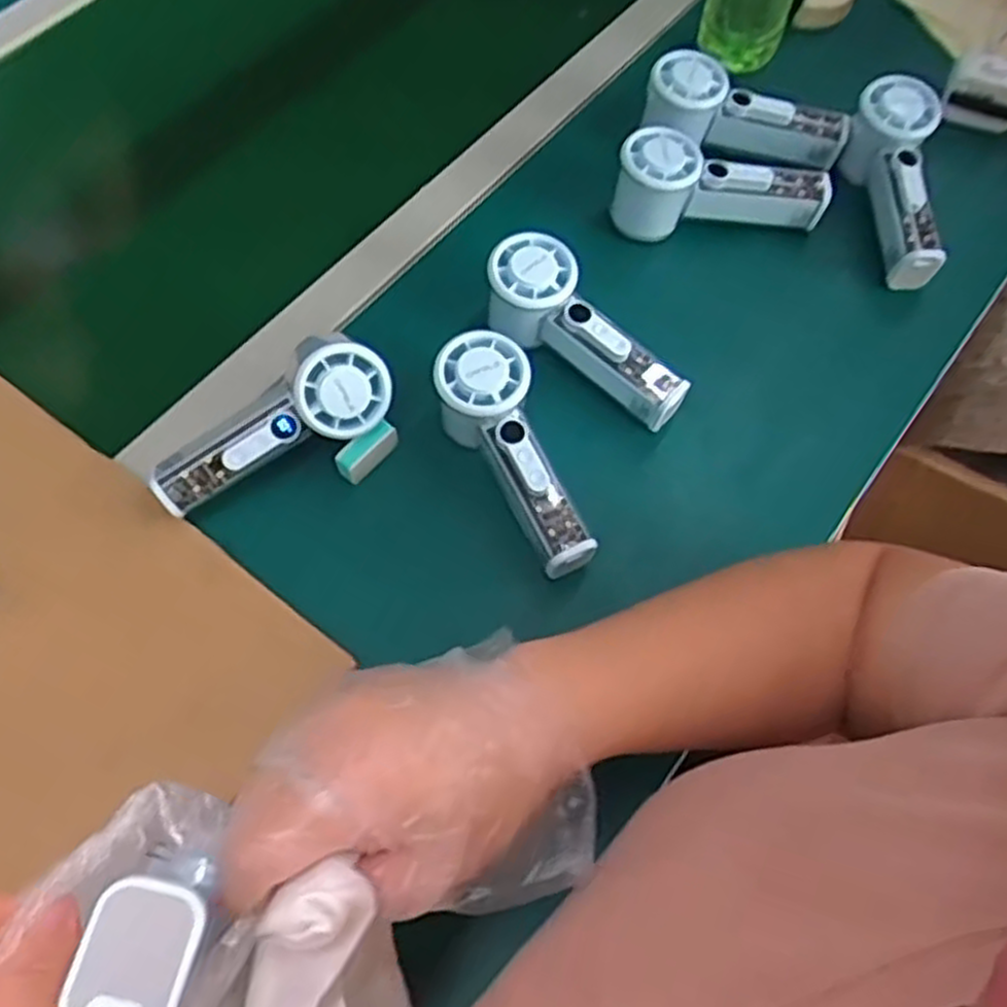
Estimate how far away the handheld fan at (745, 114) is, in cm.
63.2
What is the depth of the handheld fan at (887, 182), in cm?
61.2
